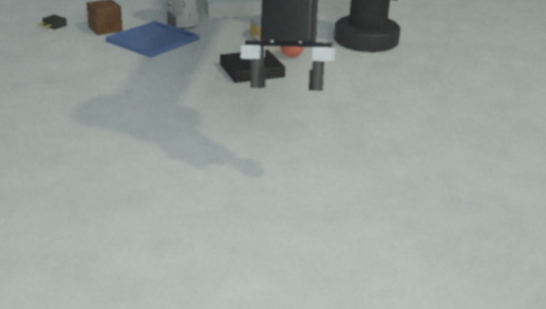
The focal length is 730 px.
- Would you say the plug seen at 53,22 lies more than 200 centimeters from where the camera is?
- no
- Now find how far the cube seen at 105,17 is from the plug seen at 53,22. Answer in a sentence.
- The segment joining the plug seen at 53,22 and the cube seen at 105,17 has a length of 11 centimeters.
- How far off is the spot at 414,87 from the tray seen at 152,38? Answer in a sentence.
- In the real scene, the tray seen at 152,38 and the spot at 414,87 are separated by 49 centimeters, point to point.
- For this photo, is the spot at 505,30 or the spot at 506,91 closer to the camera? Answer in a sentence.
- Of the two, the spot at 505,30 and the spot at 506,91, the one nearest the camera is the spot at 506,91.
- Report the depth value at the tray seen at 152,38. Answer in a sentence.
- From the look of it, the tray seen at 152,38 is 136 centimeters from the camera.
